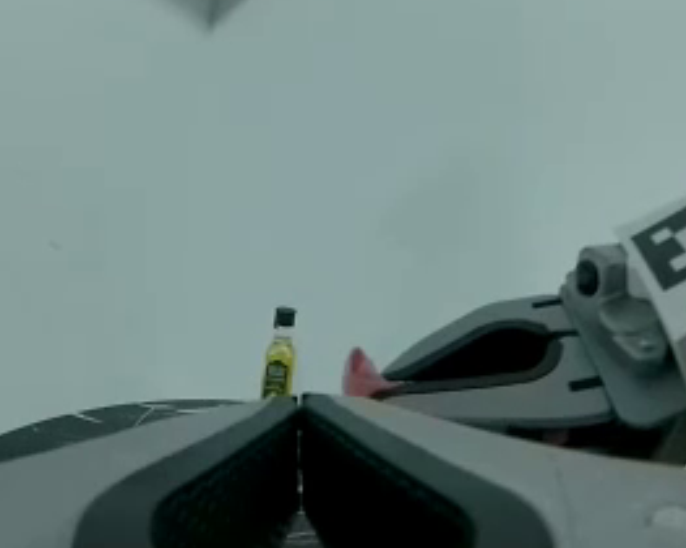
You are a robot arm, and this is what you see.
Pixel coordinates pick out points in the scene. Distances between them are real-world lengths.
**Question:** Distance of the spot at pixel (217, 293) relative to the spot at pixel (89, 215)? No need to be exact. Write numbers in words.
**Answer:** Forty centimetres

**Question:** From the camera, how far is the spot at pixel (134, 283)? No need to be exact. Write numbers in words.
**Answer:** Ninety-four centimetres

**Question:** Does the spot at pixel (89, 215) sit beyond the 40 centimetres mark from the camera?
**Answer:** Yep

